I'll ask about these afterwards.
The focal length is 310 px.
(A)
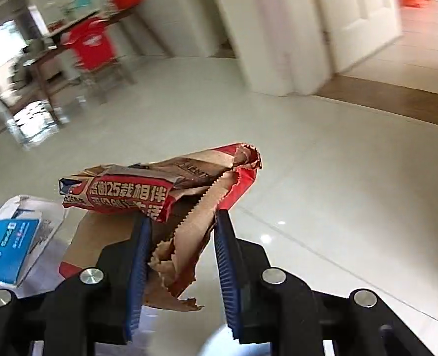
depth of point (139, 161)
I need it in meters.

1.70 m.

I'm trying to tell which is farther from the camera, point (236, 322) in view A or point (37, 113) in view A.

Point (37, 113) in view A.

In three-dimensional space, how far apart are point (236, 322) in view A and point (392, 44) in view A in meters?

2.28 m.

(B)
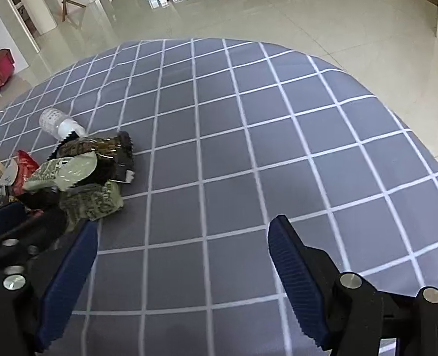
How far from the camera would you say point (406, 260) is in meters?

0.12 m.

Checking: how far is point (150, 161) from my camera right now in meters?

0.19 m.

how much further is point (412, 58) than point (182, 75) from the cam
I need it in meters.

0.98 m.

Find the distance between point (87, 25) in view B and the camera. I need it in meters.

2.75 m.

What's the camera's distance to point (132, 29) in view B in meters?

2.25 m.

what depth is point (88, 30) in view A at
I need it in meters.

2.31 m.

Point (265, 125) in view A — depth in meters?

1.55 m.

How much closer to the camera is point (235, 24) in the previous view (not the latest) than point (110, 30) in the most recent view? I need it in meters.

0.84 m.

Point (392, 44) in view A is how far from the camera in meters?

1.74 m.

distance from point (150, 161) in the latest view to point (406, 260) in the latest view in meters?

0.16 m.

